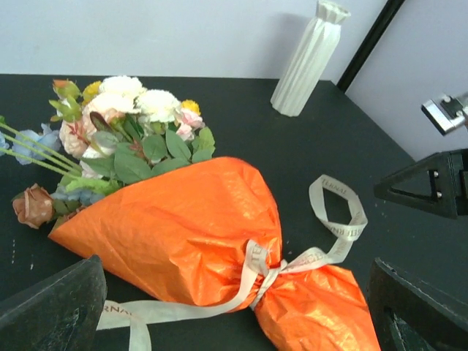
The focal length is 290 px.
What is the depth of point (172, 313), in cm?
32.7
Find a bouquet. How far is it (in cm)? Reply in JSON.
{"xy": [197, 244], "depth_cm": 30.8}
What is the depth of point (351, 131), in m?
0.740
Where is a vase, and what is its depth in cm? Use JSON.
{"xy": [297, 82], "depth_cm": 63.6}
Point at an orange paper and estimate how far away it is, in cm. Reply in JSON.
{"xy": [172, 233], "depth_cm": 30.5}
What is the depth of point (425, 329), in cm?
6.7
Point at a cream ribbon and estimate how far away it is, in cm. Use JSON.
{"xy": [135, 314], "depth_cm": 31.6}
